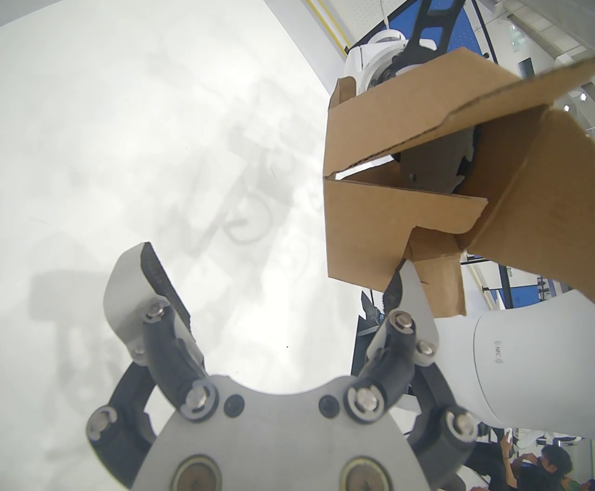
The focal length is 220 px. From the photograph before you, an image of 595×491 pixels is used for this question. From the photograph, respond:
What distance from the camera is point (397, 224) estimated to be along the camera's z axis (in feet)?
0.35

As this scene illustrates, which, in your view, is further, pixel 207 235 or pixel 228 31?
pixel 228 31

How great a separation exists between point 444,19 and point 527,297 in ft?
15.19

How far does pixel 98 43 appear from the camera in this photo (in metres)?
0.20

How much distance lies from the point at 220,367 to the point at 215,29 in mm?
468

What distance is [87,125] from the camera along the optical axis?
0.19 metres

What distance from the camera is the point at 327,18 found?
81.29 inches

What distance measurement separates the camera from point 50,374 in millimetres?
141

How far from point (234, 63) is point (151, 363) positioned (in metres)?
0.42

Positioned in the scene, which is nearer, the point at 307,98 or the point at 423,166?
the point at 423,166

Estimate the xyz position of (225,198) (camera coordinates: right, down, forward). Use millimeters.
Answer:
(-73, -63, 278)

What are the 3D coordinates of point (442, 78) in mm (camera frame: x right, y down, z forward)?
(64, -69, 84)

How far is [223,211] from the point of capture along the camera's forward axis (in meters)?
0.27

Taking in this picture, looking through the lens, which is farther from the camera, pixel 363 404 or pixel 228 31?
pixel 228 31

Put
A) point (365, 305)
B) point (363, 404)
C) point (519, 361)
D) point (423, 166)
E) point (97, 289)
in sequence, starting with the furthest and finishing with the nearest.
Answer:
point (365, 305)
point (519, 361)
point (97, 289)
point (423, 166)
point (363, 404)

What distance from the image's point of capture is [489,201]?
0.09m

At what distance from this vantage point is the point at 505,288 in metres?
1.49

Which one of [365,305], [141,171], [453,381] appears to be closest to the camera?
[141,171]

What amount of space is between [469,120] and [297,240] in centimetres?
29.3

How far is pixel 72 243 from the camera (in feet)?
0.55

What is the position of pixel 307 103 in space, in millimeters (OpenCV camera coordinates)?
(50, -305, 457)

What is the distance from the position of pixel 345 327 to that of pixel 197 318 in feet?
0.91

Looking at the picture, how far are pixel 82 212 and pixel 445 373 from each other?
2.012 ft
